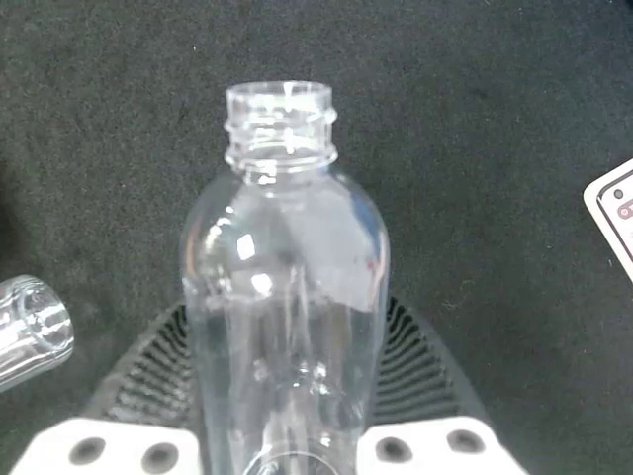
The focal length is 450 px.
the spot at (112, 21) further than 0.1 m from cam
Return JSON.
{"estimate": true}
Report the point-to-point distance between the spot at (57, 205) and the spot at (154, 142). I need it in m. Return JSON.
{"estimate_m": 0.054}
Work out how far the spot at (57, 205) is from the camera's viewpoint. I need it in m. Return JSON.
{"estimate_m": 0.213}
Order the spot at (113, 385) and the spot at (200, 150) by distance to the camera: which is closest? Return JSON.
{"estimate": "spot at (113, 385)"}
